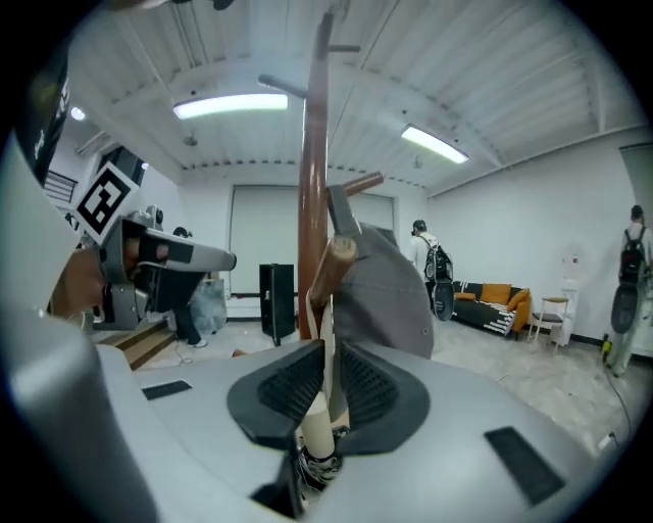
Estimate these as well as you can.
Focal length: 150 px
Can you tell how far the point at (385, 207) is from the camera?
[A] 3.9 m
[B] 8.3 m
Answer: [A]
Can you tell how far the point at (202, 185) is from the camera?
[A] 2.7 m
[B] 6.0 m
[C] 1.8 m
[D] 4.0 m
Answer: [A]
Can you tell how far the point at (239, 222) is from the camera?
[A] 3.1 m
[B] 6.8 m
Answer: [A]
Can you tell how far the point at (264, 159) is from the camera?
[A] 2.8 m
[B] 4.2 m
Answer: [A]
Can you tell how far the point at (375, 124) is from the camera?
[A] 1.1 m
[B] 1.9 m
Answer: [B]
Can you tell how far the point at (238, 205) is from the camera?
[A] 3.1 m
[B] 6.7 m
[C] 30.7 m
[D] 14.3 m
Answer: [A]
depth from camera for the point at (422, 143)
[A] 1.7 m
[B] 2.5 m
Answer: [A]
